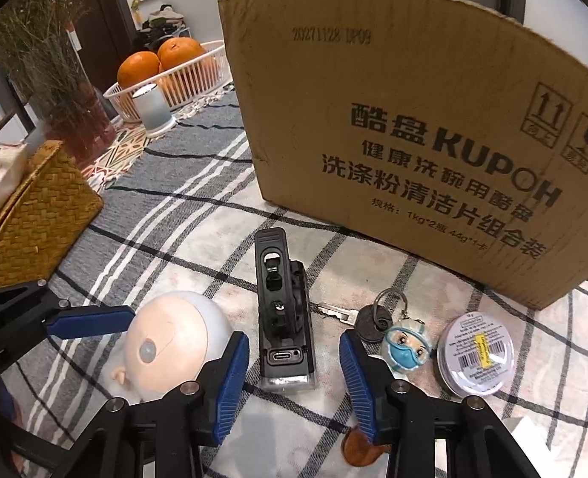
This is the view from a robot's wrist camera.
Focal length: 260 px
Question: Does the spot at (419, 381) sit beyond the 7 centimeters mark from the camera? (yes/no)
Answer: yes

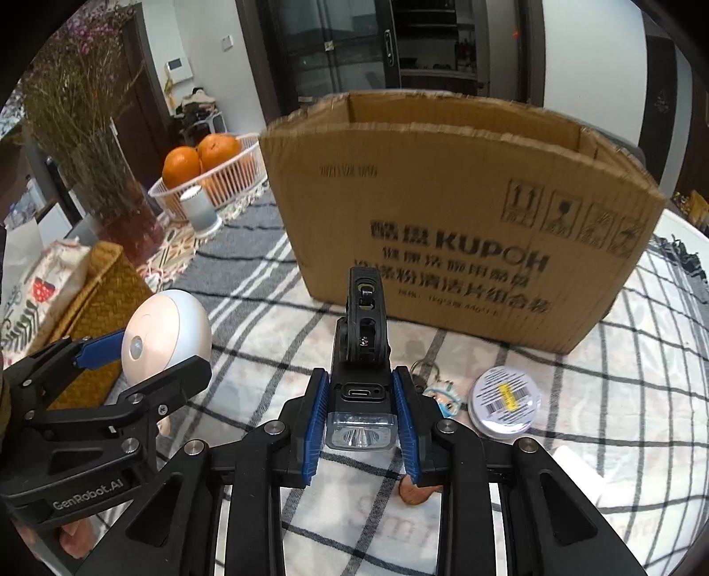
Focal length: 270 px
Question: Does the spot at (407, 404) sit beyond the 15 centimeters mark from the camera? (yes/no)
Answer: no

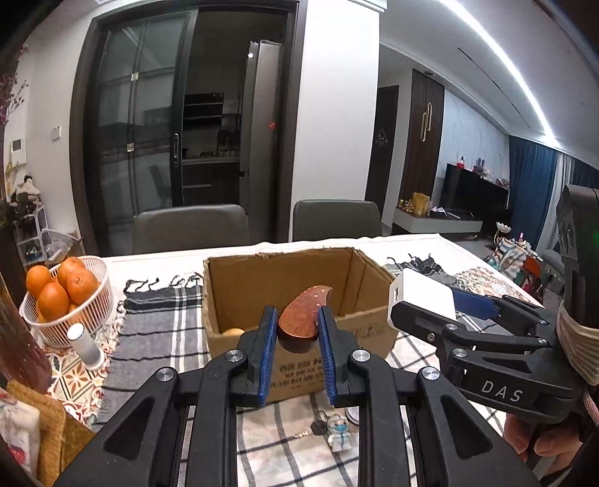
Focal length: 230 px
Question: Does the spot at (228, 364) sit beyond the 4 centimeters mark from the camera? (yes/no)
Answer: yes

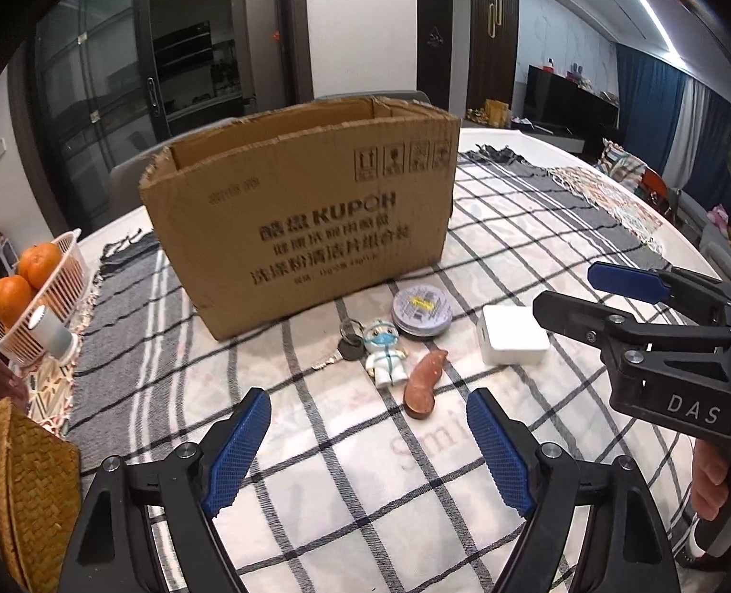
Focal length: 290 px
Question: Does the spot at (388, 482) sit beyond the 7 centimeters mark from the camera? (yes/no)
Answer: yes

